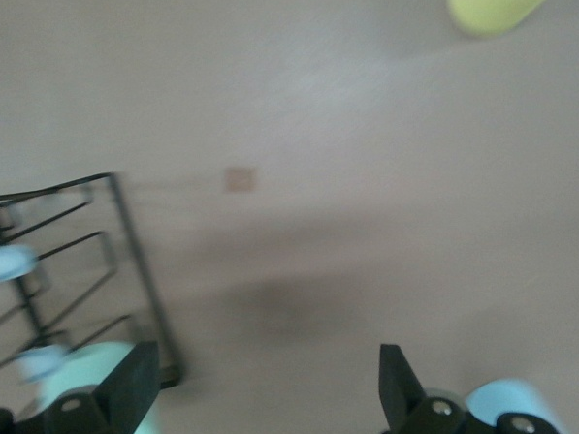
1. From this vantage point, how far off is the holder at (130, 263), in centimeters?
It's roughly 37.9 cm from the lens.
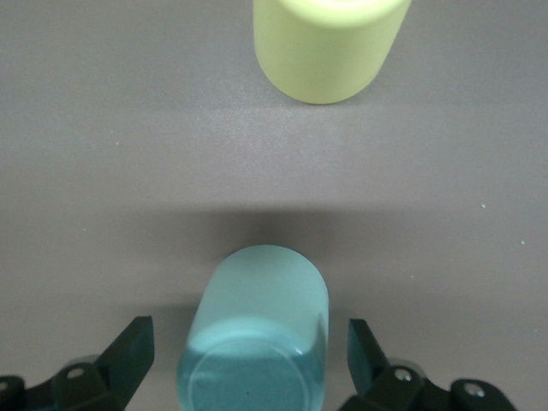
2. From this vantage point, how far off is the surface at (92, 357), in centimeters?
It's roughly 19.3 cm from the lens.
